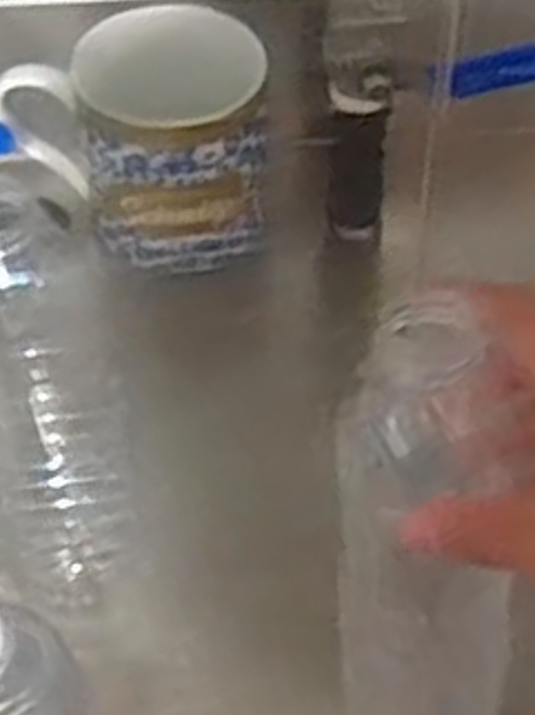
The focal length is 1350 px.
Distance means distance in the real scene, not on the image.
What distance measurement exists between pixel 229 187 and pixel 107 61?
3.15 inches

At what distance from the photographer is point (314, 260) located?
72.4 centimetres

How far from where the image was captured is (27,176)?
0.68 m

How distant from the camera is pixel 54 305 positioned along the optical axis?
0.69 meters

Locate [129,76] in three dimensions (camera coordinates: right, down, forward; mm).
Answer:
(-62, -129, 628)

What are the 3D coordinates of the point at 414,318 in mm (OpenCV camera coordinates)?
(45, -12, 412)

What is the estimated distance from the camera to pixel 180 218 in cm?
65.1

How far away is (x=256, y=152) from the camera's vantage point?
25.23 inches

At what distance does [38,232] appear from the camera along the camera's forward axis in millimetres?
687

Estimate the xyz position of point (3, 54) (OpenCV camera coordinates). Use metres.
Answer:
(-0.128, -0.148, 0.674)

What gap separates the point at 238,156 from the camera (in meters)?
0.63

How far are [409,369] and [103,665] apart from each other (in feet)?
0.72

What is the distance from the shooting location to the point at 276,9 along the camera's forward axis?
70.0 cm

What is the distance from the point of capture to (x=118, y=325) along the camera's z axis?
69.5 centimetres
